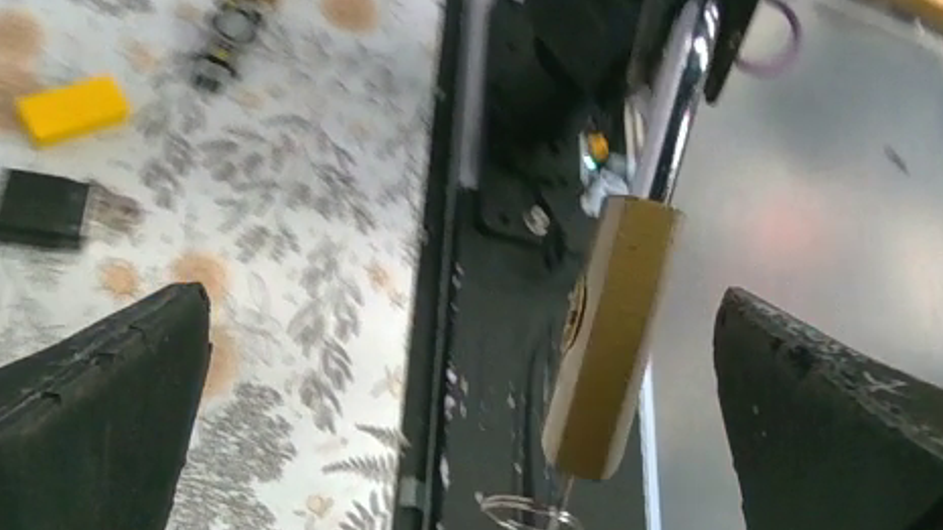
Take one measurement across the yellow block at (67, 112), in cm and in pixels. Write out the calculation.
Real span ≈ 5.1 cm
Edges: (22, 125), (124, 96)
Apparent span = √((124 − 22)² + (125 − 96)²) = 106 px
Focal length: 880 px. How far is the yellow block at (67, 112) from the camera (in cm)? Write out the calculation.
Depth = focal length × real span ÷ apparent span = 880 × 5.1 ÷ 106 = 42.3 cm
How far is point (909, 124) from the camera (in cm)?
77.3
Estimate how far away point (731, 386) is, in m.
0.14
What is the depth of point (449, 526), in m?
0.43
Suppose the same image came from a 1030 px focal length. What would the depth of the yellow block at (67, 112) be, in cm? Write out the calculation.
Depth = focal length × real span ÷ apparent span = 1030 × 5.1 ÷ 106 = 49.6 cm
